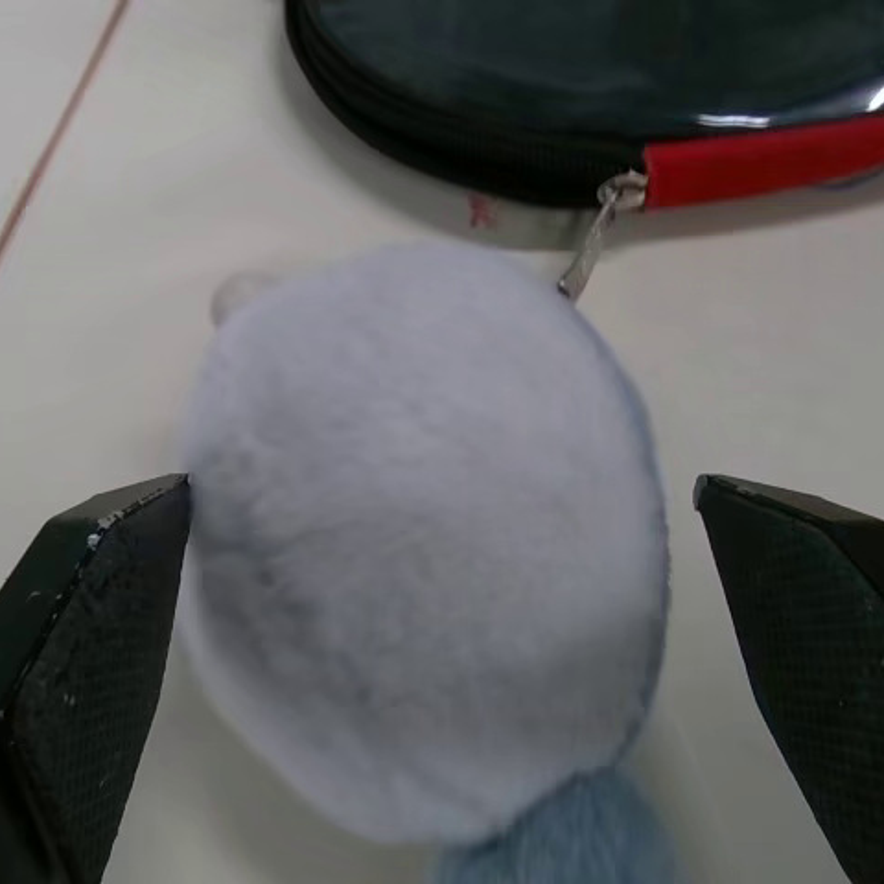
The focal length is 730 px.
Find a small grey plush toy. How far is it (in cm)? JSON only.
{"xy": [422, 616], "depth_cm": 8.1}
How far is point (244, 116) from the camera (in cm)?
18.8
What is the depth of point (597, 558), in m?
0.086
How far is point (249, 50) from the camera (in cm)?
19.8
